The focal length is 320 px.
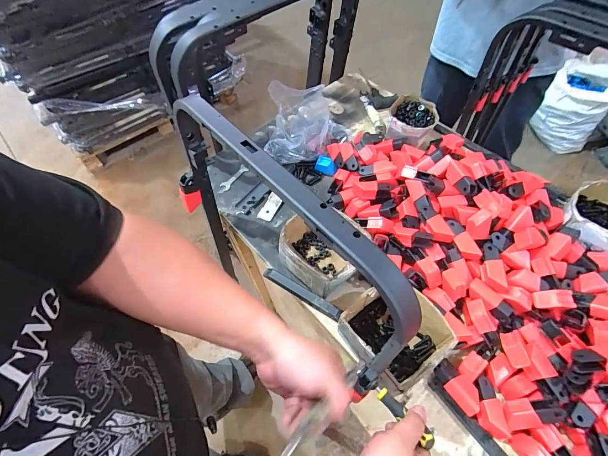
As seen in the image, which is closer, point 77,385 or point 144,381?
point 77,385

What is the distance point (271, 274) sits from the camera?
2.112 ft

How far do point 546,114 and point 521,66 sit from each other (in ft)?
4.61

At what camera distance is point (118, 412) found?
261 mm

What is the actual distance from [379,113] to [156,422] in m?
0.86

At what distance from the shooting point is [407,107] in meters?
0.82

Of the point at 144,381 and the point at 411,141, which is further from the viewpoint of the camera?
the point at 411,141

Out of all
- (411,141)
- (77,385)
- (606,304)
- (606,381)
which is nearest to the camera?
(77,385)

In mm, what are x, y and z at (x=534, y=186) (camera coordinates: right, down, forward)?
(490, -88, 679)

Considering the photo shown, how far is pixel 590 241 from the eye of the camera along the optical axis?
2.062ft

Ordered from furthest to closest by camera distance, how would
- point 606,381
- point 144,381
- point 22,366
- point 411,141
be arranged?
point 411,141
point 606,381
point 144,381
point 22,366

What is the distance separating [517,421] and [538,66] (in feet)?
3.31

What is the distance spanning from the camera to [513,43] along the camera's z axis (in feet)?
2.29

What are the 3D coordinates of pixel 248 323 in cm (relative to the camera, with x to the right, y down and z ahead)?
(-6.3, 10.8, 36.1)

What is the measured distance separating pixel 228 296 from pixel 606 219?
0.80 meters

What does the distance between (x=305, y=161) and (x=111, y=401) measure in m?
0.64

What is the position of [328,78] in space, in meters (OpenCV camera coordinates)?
(0.076, -0.478, 1.023)

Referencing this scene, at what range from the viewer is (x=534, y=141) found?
1.99 metres

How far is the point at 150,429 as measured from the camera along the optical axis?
275mm

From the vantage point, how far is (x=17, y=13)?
1396mm

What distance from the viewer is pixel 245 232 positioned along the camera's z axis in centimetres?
72.5

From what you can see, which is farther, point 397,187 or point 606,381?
point 397,187

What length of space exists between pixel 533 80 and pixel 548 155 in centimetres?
125.2
